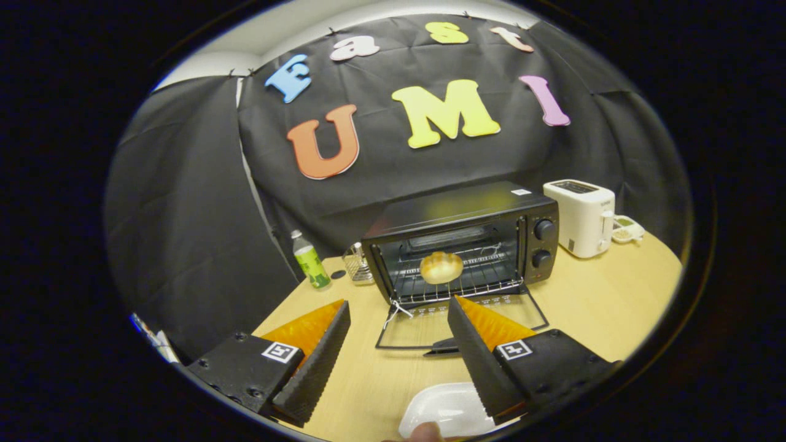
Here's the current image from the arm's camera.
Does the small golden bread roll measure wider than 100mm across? No
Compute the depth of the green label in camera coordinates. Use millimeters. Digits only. 509
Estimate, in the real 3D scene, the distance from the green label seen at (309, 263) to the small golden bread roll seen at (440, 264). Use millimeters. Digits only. 366
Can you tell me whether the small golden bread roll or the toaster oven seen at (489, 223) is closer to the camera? toaster oven
